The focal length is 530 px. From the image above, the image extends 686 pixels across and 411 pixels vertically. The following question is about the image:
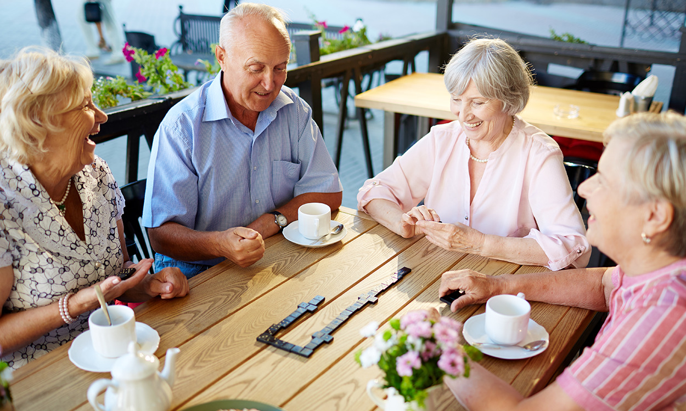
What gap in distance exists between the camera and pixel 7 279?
54.1 inches

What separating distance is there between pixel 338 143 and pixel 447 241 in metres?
2.63

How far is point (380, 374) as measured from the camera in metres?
1.16

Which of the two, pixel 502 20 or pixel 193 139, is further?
pixel 502 20

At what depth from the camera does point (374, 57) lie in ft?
13.4

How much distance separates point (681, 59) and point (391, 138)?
7.12 feet

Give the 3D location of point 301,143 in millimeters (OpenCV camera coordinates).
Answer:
(-165, -249, 2131)

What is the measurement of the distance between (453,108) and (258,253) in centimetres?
89

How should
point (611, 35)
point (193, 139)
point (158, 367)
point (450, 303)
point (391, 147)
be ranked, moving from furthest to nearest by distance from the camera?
point (611, 35) > point (391, 147) > point (193, 139) > point (450, 303) > point (158, 367)

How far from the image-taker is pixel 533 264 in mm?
1646

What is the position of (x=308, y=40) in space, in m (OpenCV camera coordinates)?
(-0.22, -1.04, 3.35)

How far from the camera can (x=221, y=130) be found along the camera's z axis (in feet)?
6.41

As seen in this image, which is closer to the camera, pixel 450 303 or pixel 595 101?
pixel 450 303

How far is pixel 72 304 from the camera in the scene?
1.38 m

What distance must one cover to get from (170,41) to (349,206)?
23.6 feet

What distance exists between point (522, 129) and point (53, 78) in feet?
4.90

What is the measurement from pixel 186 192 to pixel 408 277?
2.74 feet

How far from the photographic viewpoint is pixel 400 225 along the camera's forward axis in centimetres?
181

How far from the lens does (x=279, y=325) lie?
1323 mm

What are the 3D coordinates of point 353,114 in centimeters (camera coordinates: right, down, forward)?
(13, -113, 662)

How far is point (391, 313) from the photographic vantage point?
4.54 feet

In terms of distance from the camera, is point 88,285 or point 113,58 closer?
point 88,285

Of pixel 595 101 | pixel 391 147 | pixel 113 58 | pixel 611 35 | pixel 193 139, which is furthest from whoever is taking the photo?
pixel 611 35
